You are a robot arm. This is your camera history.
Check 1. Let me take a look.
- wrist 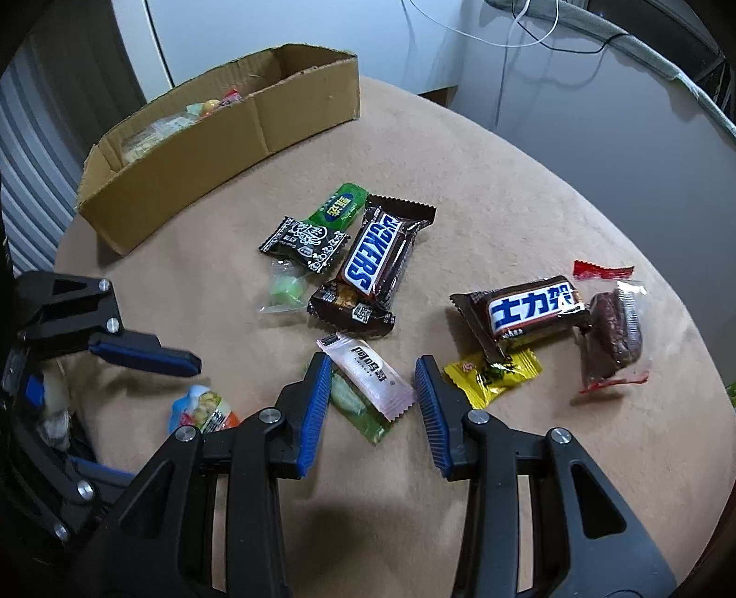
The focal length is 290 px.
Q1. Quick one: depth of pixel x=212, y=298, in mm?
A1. around 149 mm

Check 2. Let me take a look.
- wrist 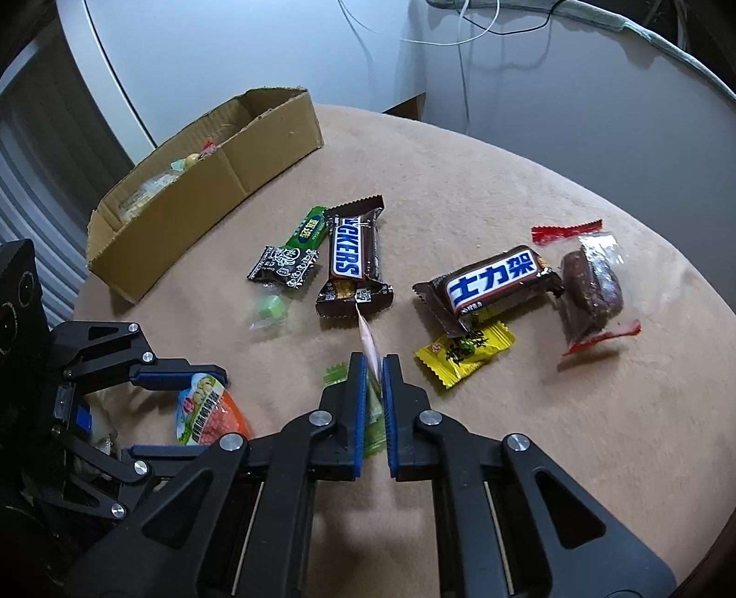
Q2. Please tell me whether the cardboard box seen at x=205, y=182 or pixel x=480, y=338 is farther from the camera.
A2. the cardboard box seen at x=205, y=182

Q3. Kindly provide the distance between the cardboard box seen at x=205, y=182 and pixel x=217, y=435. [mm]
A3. around 189 mm

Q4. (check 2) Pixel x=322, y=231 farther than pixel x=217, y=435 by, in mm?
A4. around 75 mm

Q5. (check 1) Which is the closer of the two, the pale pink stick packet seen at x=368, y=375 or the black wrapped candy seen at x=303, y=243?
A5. the pale pink stick packet

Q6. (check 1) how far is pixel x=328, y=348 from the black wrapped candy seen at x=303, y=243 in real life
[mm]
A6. around 60 mm

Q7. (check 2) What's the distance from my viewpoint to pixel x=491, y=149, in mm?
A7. around 217 mm

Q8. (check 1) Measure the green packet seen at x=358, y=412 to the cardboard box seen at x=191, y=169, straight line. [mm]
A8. around 195 mm

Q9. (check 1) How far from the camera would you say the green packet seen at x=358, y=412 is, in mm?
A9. around 121 mm

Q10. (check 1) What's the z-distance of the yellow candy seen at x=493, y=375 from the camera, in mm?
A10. around 121 mm

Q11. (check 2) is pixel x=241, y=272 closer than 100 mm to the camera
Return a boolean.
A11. false

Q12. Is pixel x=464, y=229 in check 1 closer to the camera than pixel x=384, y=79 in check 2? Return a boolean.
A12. true

